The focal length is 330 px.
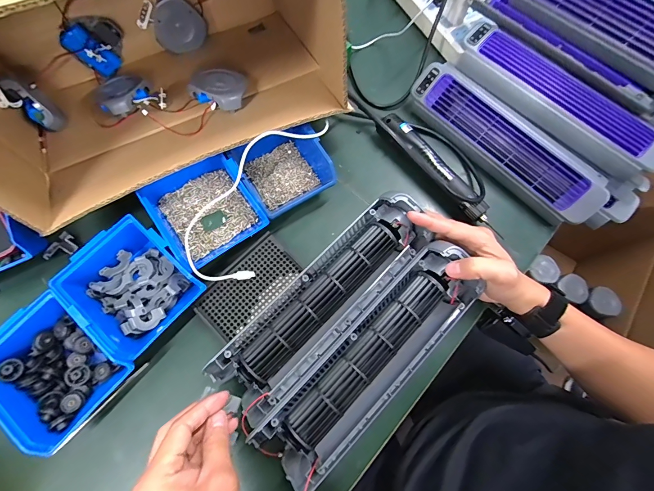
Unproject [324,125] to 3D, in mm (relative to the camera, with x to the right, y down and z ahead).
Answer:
(-3, -162, 446)

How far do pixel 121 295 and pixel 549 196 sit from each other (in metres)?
0.586

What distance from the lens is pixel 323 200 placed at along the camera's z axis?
1.556 ft

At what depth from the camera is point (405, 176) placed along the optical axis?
0.497 meters

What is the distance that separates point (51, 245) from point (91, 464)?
0.285m

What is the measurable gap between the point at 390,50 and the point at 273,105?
251 millimetres

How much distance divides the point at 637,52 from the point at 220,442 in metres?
0.664

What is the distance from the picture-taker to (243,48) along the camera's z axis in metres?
0.535

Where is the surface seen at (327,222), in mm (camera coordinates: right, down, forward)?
(1, -33, 467)

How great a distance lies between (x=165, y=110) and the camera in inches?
18.77

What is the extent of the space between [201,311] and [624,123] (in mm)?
614

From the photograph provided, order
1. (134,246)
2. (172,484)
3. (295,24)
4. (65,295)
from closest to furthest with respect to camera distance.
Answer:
(172,484) < (65,295) < (134,246) < (295,24)

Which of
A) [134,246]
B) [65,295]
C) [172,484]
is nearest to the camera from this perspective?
[172,484]

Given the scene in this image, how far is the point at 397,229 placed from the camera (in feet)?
1.319

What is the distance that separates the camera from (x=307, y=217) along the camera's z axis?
18.37 inches

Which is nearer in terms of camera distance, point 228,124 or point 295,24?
point 228,124

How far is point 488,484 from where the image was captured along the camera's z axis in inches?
12.05

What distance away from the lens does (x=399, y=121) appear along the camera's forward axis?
0.485 m

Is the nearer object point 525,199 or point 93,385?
point 93,385

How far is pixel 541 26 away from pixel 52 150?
70.5cm

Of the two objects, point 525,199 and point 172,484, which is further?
point 525,199

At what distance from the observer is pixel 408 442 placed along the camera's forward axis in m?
0.481

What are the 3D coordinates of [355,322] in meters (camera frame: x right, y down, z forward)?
(0.034, 0.090, 0.382)
